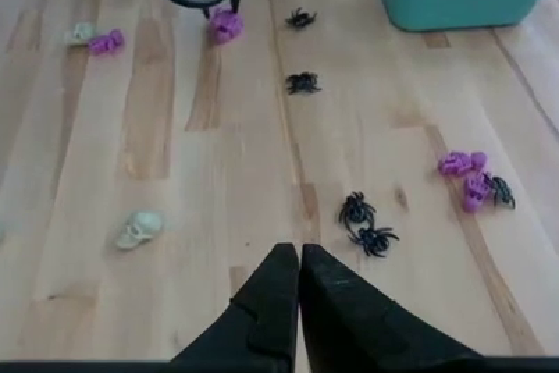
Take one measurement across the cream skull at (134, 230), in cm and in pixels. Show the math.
True span ≈ 3.5 cm
Edges: (116, 239), (161, 217)
Span in pixels = √((161 − 116)² + (239 − 217)²) = 50 px
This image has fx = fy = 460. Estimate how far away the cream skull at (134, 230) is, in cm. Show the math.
Distance from the camera = focal length × true span / span in pixels = 460 × 3.5 / 50 = 32.2 cm
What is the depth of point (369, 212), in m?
0.321
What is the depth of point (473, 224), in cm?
31.4
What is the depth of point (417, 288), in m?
0.289
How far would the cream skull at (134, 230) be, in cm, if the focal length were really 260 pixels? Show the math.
Distance from the camera = focal length × true span / span in pixels = 260 × 3.5 / 50 = 18.2 cm
